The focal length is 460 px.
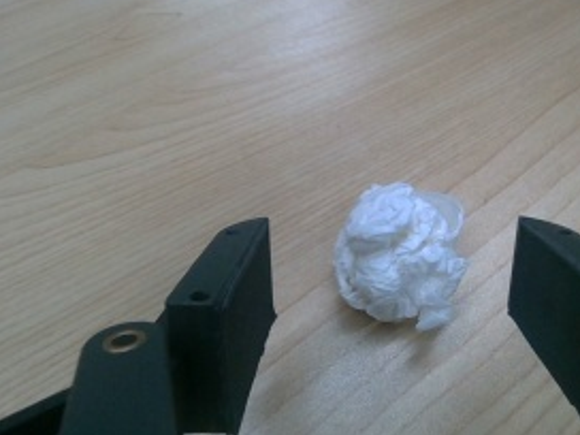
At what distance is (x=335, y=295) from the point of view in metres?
0.139

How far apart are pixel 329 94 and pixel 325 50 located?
2.8 cm

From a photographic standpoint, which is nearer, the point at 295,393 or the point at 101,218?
the point at 295,393

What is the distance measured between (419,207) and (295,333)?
5.4 centimetres

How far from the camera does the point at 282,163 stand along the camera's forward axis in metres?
0.169

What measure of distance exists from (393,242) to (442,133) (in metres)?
0.072

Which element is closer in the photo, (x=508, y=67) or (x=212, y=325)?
(x=212, y=325)

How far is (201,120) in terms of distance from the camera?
185mm

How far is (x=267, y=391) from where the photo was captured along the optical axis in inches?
4.96

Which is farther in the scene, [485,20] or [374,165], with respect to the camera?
[485,20]

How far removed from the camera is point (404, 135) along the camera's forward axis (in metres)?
0.172

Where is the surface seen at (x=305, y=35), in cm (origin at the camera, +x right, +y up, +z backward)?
(0.8, 8.2, -21.0)

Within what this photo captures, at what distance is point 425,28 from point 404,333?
0.144 m

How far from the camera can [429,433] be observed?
0.115 meters

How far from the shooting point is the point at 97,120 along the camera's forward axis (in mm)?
190

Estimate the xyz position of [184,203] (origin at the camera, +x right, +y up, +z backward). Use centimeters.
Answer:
(-3.5, 0.5, -16.4)

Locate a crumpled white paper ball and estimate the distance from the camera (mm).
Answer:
[399,252], 118 mm

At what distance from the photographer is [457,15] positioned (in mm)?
209
